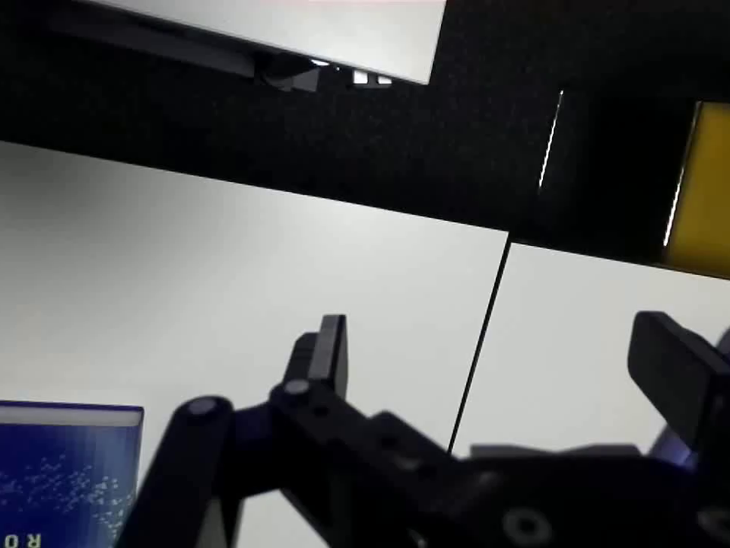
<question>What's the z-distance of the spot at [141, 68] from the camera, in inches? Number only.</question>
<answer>49.3</answer>
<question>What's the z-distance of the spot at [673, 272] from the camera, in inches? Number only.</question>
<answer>24.4</answer>
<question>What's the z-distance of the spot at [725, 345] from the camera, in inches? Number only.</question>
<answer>26.7</answer>
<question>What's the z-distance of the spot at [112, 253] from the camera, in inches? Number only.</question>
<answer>18.1</answer>
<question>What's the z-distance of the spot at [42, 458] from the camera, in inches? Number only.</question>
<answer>18.3</answer>
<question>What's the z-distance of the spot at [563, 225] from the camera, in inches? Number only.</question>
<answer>64.0</answer>
